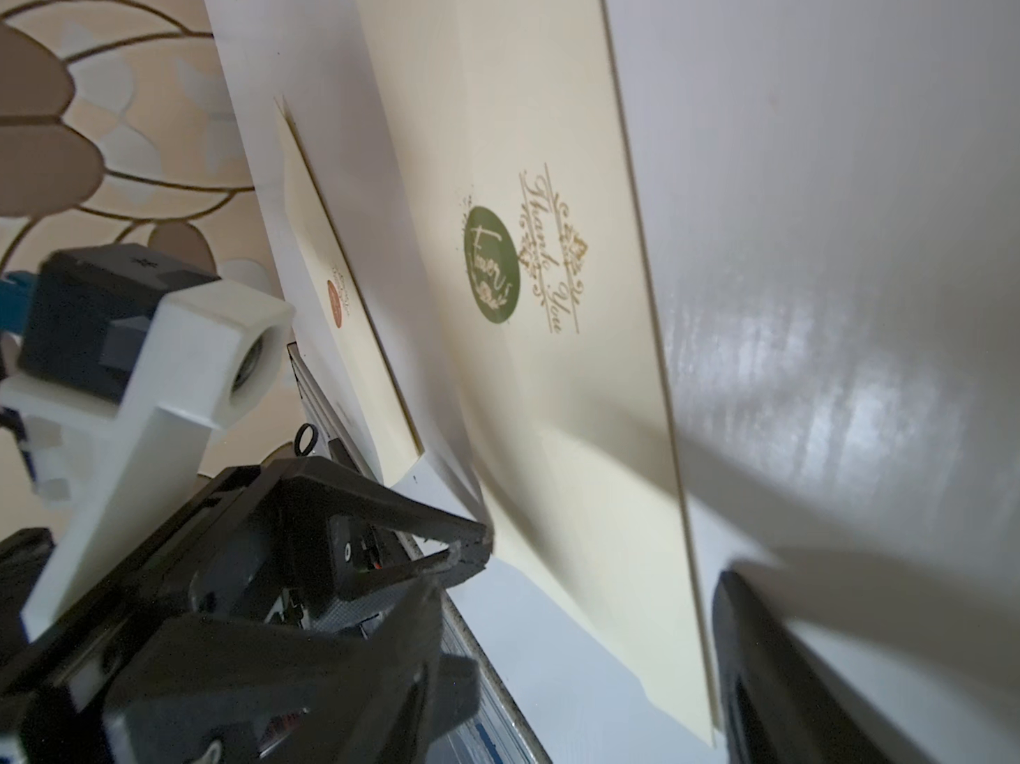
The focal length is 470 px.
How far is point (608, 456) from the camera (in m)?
0.117
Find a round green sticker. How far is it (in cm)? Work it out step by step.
Pixel: (489, 248)
Opposite edges: (484, 208), (500, 322)
Size in the image = sqrt((500 - 484)**2 + (322 - 208)**2) = 115 px
Actual size ~ 3.1 cm
Distance = focal length * actual size / size in the image = 470 * 3.1 / 115 = 12.7 cm
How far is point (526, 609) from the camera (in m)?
0.190
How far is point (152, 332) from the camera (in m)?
0.123
